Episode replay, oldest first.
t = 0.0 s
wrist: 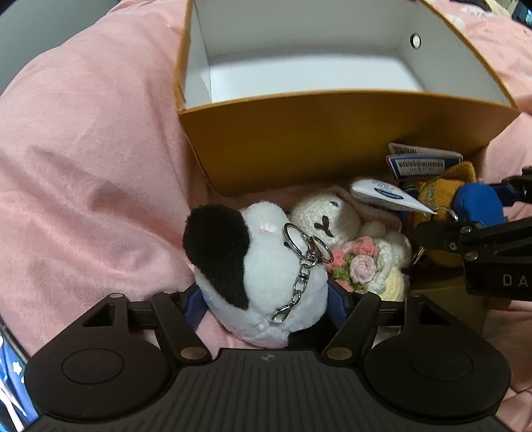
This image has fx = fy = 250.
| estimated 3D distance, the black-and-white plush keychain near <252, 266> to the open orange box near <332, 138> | 0.105 m |
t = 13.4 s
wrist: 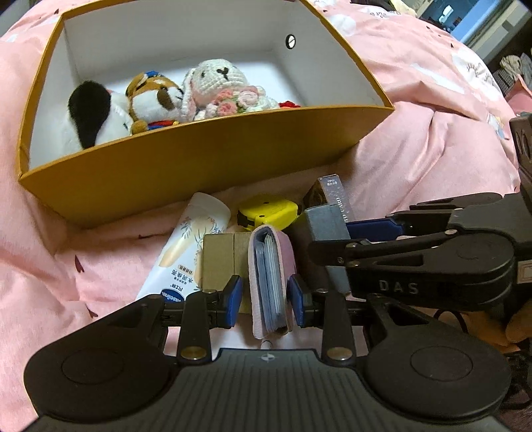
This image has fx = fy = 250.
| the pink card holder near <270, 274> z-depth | 0.139 m |
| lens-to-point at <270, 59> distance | 0.319 m |
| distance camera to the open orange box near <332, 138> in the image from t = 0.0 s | 0.163 m |
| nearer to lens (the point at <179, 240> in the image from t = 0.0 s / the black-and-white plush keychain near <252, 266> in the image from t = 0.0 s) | the black-and-white plush keychain near <252, 266> in the image from t = 0.0 s |
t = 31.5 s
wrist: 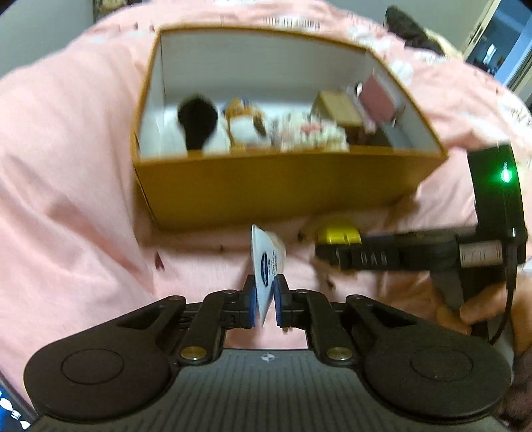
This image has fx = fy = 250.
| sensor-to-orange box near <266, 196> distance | 0.206 m |
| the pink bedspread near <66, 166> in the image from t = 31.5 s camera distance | 0.114 m |
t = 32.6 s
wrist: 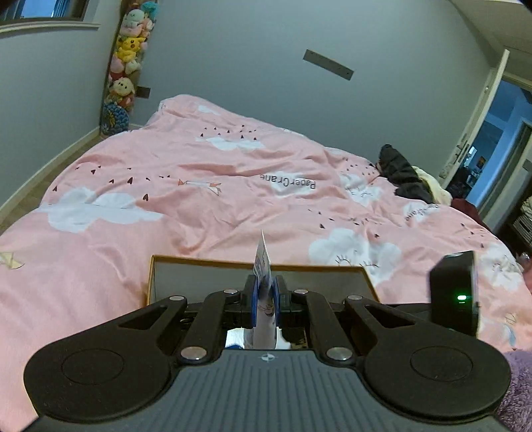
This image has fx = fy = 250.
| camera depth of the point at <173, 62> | 1.478 m |
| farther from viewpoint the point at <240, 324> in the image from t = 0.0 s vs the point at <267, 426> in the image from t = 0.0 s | the point at <240, 324> in the image from t = 0.0 s |
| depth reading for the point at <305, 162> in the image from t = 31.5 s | 0.170 m |
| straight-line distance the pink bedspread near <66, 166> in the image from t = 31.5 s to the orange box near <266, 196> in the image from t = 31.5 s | 0.155 m |
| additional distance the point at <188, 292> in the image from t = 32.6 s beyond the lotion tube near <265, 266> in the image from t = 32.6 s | 0.174 m |
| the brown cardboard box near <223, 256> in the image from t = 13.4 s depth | 0.176 m |
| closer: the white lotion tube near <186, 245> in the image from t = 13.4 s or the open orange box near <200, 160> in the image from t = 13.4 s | the open orange box |
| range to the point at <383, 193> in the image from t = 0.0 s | 0.161 m |
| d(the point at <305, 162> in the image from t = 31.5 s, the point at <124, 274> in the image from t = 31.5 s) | 0.149 m |
